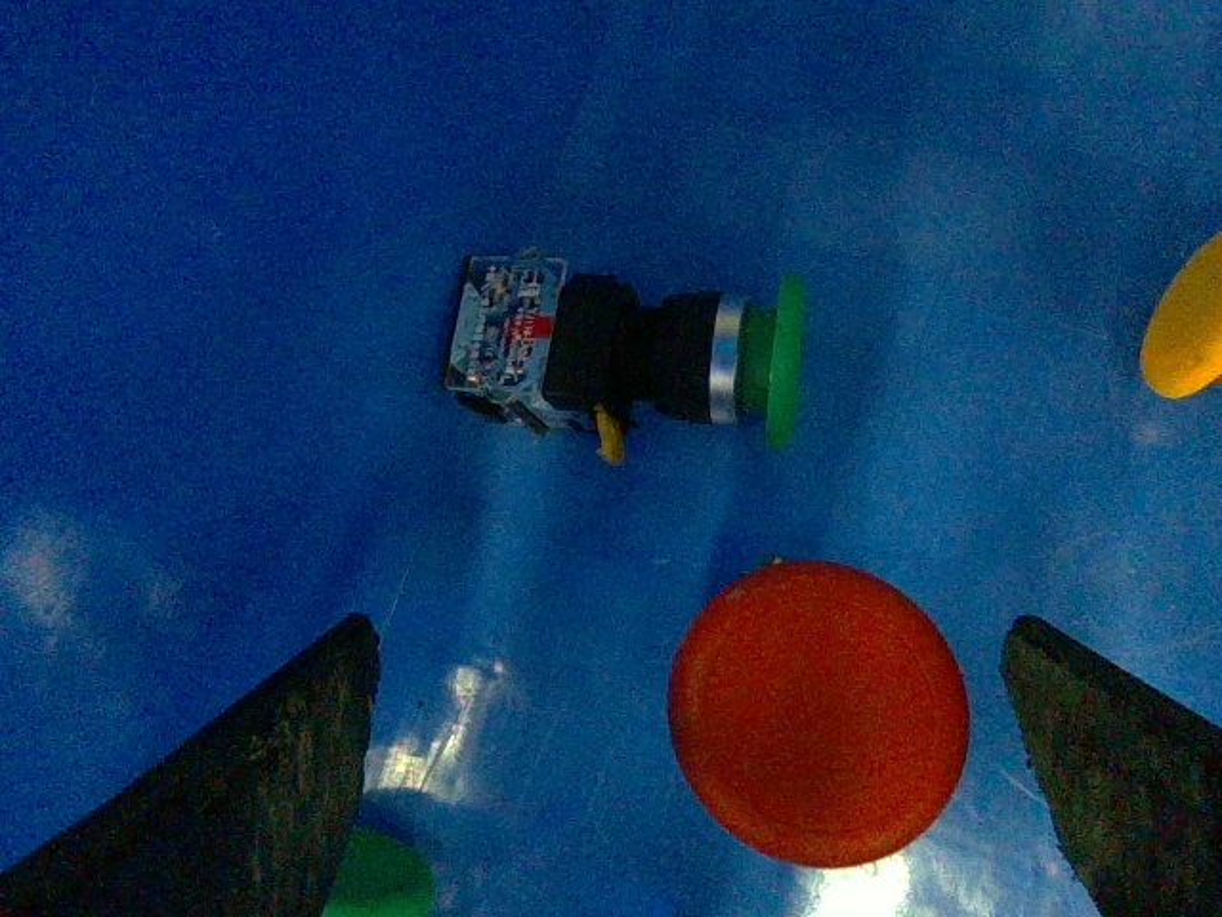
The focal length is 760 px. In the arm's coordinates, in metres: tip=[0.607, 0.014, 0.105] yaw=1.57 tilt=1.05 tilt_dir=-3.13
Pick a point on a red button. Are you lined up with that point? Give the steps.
Red button: pixel (820, 713)
Going straight down, the gripper lands at: (688, 606)
Error right in the image ~ 0.015 m
Error up in the image ~ -0.015 m
Image right, in the arm's axes = (cos(yaw), sin(yaw)) = (cos(1.57), sin(1.57)) = (0.001, 1.000)
Image up, in the arm's axes = (-sin(yaw), cos(yaw)) = (-1.000, 0.001)
Move = error right * image right + error up * image up = 0.015 * (0.001, 1.000) + (-0.015) * (-1.000, 0.001) = (0.015, 0.015) m
Target = tip + move = (0.607, 0.014) + (0.015, 0.015) = (0.622, 0.029) m
Length of the move = sqrt(0.015**2 + 0.015**2) = 0.021 m
Lined up (within 0.02 m)? 0.021 >= 0.02, so no
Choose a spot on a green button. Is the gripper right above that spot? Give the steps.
Green button: pixel (631, 356)
Going straight down, the gripper lands at: (688, 606)
Error right in the image ~ -0.007 m
Error up in the image ~ 0.072 m
Image right, in the arm's axes = (cos(yaw), sin(yaw)) = (cos(1.57), sin(1.57)) = (0.001, 1.000)
Image up, in the arm's axes = (-sin(yaw), cos(yaw)) = (-1.000, 0.001)
Move = error right * image right + error up * image up = -0.007 * (0.001, 1.000) + 0.072 * (-1.000, 0.001) = (-0.072, -0.007) m
Target = tip + move = (0.607, 0.014) + (-0.072, -0.007) = (0.535, 0.007) m
Length of the move = sqrt((-0.072)**2 + (-0.007)**2) = 0.072 m
Lined up (within 0.02 m)? 0.072 >= 0.02, so no
